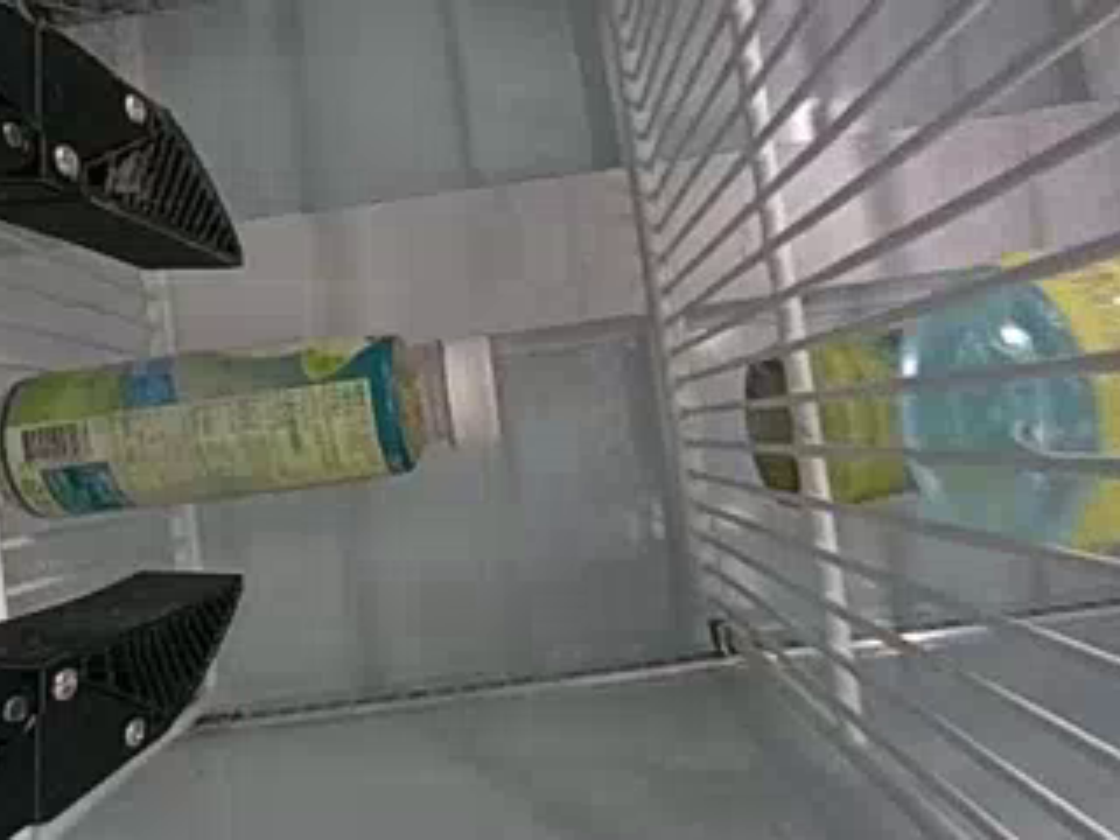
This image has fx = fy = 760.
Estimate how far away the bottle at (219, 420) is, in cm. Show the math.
Physical size ≈ 5.1 cm
Edge pixels: (211, 354), (228, 493)
Apparent size = sqrt((228 - 211)^2 + (493 - 354)^2) = 140 px
Depth = focal length * physical size / apparent size = 760 * 5.1 / 140 = 27.7 cm
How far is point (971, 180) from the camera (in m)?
0.42
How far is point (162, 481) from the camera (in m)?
0.27
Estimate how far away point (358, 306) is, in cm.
42.7
